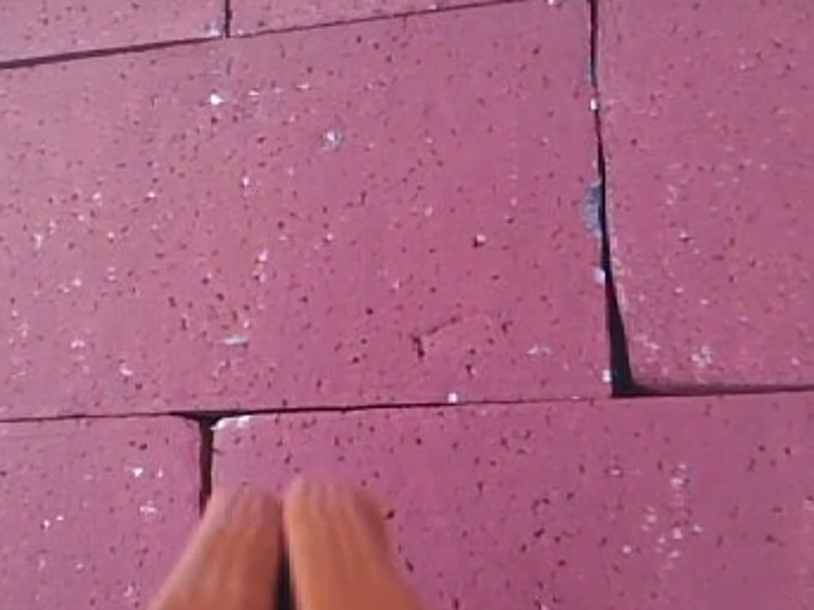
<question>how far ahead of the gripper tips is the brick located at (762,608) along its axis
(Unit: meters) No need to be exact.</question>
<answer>0.13</answer>
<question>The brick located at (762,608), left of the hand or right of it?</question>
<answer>right</answer>
